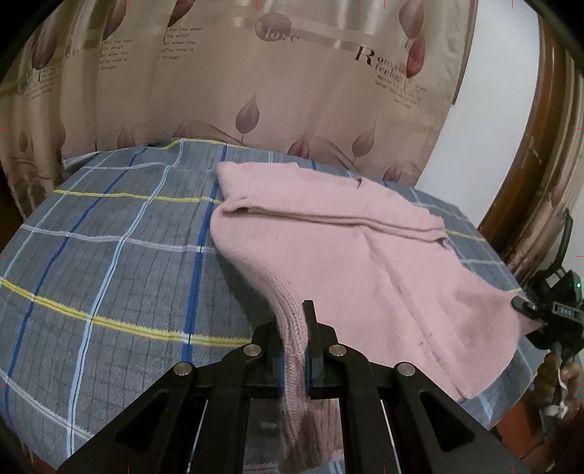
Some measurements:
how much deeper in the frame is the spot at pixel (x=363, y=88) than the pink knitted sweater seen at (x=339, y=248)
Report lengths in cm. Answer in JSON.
{"result_cm": 8.8}
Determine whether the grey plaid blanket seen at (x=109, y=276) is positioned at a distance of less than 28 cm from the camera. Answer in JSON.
{"result": true}
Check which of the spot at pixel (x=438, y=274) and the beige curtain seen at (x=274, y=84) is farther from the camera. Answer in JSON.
{"result": "beige curtain seen at (x=274, y=84)"}
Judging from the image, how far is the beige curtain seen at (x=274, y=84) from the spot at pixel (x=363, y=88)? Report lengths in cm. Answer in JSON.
{"result_cm": 19.6}
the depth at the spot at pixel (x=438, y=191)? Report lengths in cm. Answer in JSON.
{"result_cm": 63.2}
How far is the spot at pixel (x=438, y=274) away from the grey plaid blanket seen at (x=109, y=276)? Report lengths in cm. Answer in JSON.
{"result_cm": 45.4}
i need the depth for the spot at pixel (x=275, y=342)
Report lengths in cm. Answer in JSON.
{"result_cm": 9.0}
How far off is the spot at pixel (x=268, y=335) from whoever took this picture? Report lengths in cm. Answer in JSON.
{"result_cm": 9.6}
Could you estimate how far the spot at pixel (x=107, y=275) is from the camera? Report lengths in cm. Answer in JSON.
{"result_cm": 17.6}
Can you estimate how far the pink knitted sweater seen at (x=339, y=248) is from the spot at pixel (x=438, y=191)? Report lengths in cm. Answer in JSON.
{"result_cm": 58.3}
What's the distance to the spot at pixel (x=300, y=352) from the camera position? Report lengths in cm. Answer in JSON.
{"result_cm": 8.8}
